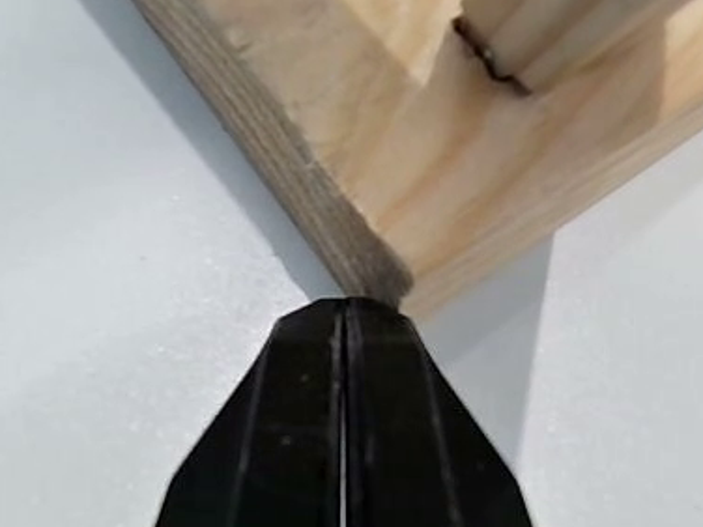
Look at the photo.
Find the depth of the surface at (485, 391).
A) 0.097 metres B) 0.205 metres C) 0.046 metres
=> A
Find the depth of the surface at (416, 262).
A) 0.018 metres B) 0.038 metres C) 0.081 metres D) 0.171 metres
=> C
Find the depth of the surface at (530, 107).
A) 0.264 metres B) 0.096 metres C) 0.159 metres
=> B
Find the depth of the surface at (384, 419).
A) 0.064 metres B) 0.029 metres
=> A
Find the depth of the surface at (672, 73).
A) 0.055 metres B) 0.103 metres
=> B
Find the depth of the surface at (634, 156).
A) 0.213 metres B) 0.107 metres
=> B
